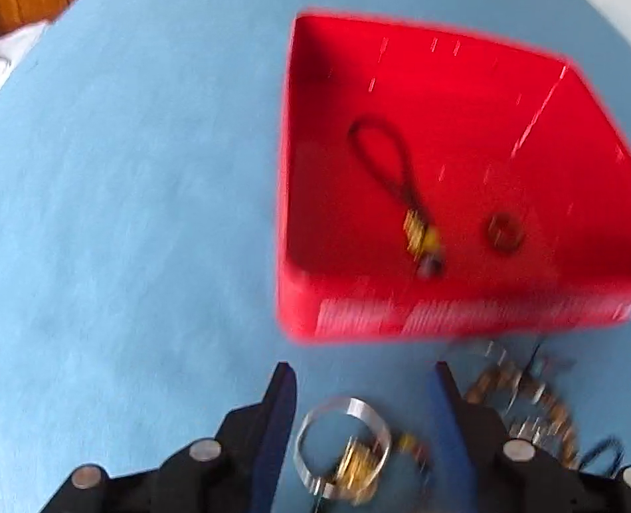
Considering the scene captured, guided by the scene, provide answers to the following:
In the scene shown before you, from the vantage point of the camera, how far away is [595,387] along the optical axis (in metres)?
0.205

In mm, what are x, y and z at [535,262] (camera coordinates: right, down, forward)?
(149, 3, 248)

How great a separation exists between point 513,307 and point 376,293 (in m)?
0.079

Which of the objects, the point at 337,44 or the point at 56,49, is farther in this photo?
the point at 56,49

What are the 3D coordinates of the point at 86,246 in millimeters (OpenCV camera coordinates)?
(-146, -8, 229)

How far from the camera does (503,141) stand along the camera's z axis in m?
0.307

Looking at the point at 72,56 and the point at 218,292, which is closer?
the point at 218,292

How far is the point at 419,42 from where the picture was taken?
11.23 inches

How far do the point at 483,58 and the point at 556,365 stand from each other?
250 millimetres

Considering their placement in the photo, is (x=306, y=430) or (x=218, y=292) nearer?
(x=306, y=430)

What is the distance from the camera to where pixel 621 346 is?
0.220 meters

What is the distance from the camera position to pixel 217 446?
76 millimetres

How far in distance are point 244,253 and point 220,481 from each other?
0.568ft

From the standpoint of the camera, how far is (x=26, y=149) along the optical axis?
0.882 ft

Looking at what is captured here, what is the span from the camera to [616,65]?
45.6cm

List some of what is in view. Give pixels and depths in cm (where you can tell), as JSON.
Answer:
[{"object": "black cord charm", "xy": [394, 191]}, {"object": "red tin", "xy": [461, 315], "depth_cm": 19.6}, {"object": "brown ring", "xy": [504, 232]}, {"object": "blue cloth", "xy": [94, 238], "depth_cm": 23.3}, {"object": "silver bangle", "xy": [341, 438]}]

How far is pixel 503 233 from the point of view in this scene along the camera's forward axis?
255 mm

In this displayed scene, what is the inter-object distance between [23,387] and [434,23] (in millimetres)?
511
